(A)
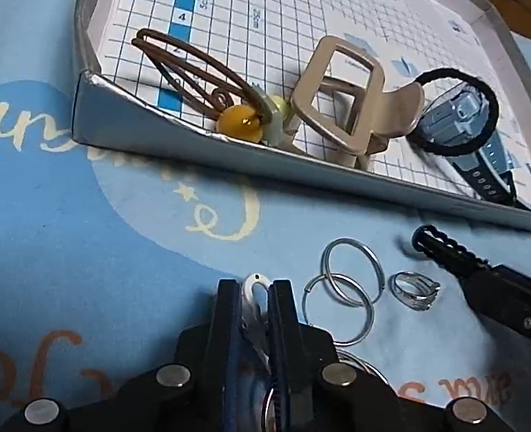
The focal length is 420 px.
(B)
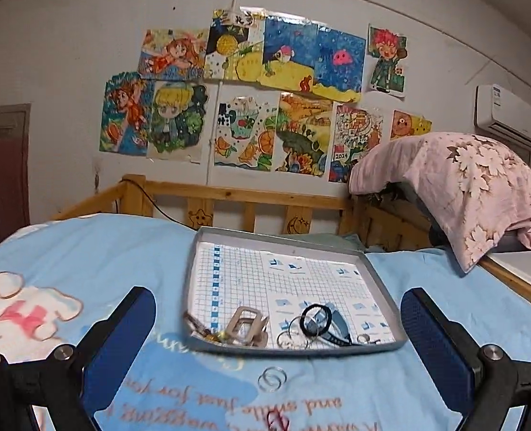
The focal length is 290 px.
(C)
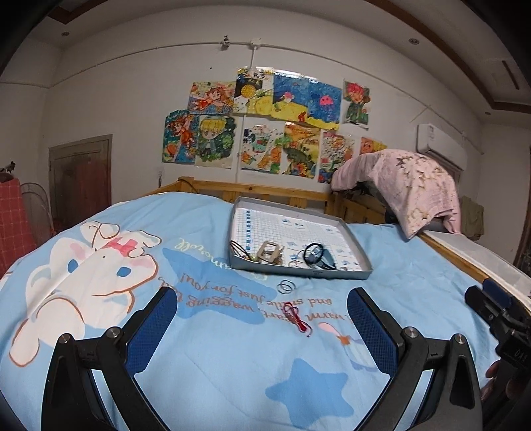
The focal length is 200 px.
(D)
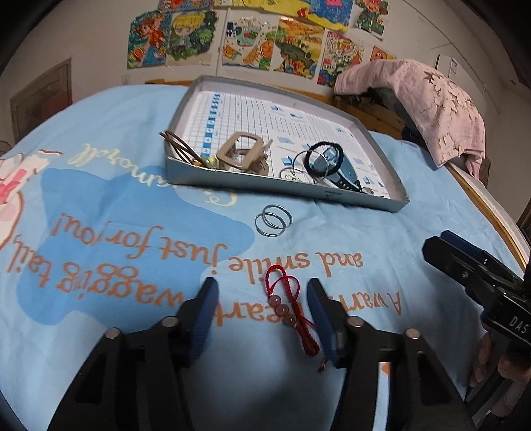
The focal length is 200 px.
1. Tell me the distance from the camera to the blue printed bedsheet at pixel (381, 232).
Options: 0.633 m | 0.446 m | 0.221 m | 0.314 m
0.221 m
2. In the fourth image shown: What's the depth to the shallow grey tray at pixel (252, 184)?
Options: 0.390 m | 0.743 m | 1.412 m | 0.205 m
0.205 m
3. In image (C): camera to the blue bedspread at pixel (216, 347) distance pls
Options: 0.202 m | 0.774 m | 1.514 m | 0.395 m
0.202 m
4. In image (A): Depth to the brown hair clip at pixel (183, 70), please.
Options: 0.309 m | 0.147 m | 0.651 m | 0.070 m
0.147 m
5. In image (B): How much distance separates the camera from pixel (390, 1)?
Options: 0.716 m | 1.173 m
1.173 m
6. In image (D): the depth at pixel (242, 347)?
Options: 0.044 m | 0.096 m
0.096 m
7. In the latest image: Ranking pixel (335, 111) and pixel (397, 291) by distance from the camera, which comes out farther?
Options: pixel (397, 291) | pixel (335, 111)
pixel (335, 111)
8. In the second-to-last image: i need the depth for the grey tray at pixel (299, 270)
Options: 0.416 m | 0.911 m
0.416 m
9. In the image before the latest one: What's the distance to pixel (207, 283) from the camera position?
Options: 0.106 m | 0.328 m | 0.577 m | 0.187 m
0.328 m
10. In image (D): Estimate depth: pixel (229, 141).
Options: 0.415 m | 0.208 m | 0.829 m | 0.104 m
0.208 m
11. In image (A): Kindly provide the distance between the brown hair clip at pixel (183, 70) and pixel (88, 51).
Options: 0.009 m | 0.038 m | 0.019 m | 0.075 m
0.038 m
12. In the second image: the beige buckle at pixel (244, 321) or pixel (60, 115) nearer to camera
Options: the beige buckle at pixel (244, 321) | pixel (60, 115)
the beige buckle at pixel (244, 321)
